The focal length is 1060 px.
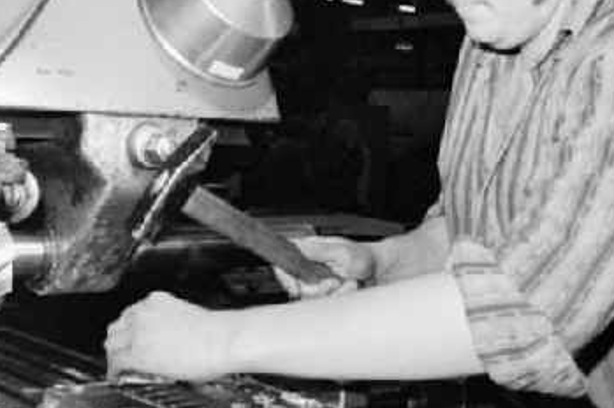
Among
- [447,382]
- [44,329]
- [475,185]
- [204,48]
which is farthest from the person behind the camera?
[44,329]

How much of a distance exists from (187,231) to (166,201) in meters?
0.14

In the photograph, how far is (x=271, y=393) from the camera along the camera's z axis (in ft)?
3.58

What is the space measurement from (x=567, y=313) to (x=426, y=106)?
9177 mm

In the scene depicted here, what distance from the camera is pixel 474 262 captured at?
41.3 inches

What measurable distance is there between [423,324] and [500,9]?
44 centimetres

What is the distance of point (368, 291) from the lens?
1.08m

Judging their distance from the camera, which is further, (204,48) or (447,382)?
(447,382)

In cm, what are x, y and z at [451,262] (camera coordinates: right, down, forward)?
(15, 6, 107)

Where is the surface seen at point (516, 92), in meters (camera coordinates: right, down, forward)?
(0.29, -0.15, 1.45)

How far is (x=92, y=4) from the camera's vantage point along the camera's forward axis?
985mm

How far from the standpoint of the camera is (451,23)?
12786 mm

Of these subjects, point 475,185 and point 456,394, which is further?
point 475,185

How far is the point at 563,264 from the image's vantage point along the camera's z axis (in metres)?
1.02

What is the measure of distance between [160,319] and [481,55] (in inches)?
28.6

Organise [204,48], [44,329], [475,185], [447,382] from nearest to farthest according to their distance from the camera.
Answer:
[204,48] < [447,382] < [475,185] < [44,329]

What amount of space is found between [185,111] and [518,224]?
349 millimetres

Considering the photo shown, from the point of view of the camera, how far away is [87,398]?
3.28 feet

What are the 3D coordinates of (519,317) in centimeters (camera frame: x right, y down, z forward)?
(21, 11, 102)

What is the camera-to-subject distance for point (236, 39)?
1004 mm

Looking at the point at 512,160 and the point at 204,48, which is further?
the point at 512,160

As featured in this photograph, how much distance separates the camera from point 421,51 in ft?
43.9
